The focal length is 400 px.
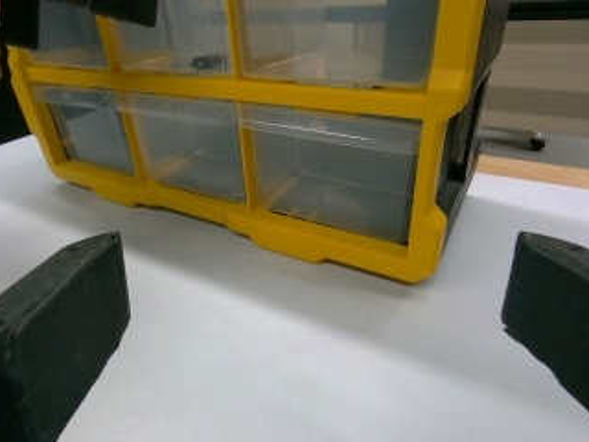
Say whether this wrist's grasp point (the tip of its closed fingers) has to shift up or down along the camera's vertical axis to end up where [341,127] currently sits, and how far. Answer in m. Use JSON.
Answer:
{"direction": "up", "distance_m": 0.058}

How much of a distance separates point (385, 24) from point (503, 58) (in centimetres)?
126.6

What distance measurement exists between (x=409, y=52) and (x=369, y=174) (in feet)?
0.24

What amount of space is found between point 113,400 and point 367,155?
19.0 cm

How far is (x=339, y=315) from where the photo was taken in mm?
238

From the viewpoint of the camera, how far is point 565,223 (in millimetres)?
308

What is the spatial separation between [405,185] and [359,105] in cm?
5.4

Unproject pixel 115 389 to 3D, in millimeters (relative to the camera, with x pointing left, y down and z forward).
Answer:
(92, 86, 200)

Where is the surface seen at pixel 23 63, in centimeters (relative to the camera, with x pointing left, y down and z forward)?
(24.9, -14.4, 35.4)

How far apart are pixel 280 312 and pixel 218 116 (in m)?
0.13

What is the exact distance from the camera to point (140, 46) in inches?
11.27

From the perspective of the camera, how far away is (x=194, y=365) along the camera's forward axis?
21.2cm

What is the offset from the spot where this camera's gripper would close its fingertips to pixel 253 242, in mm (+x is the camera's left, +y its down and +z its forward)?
(36, 10, 194)

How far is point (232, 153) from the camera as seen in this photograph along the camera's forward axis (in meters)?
0.29

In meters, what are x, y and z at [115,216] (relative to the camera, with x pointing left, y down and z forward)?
(0.163, -0.004, 0.355)

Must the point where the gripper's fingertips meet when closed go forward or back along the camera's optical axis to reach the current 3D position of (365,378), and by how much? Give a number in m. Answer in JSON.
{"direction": "forward", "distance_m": 0.088}

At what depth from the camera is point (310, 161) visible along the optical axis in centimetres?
26.1

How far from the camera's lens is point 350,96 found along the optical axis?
0.708ft

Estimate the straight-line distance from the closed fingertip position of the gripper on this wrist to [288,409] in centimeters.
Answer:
11.2

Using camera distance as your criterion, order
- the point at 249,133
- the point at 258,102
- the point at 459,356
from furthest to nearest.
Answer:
the point at 249,133
the point at 258,102
the point at 459,356

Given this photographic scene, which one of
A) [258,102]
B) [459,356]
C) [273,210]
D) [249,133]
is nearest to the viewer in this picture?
[459,356]

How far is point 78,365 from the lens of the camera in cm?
7.1

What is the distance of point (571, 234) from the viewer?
295 millimetres

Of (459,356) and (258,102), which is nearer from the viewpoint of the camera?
(459,356)

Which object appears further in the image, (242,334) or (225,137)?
(225,137)

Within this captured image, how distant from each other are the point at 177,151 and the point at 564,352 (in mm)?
293

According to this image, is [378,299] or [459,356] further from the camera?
[378,299]
